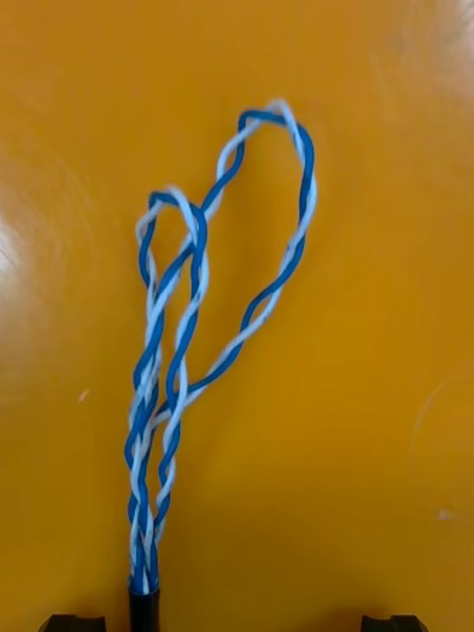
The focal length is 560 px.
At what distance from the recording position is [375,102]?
8.5cm

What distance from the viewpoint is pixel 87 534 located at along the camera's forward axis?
97mm

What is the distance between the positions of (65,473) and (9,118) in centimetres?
5.8

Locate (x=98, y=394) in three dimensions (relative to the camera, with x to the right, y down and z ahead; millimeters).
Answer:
(-23, 13, 93)

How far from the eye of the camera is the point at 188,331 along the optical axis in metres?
0.084

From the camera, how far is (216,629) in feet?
0.330

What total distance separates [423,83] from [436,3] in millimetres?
11

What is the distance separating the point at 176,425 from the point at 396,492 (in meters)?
0.042

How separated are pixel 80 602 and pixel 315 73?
0.324ft

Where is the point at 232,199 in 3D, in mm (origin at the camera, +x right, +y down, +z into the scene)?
(-1, -18, 88)

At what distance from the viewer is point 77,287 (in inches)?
3.53

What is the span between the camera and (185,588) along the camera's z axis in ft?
0.325

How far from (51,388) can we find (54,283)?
18 millimetres

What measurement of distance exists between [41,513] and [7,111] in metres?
0.066

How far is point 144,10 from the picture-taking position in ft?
0.272

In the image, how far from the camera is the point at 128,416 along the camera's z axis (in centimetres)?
9.3

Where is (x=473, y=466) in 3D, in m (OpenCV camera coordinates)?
(0.041, 0.026, 0.096)

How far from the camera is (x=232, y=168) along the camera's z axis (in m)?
0.085
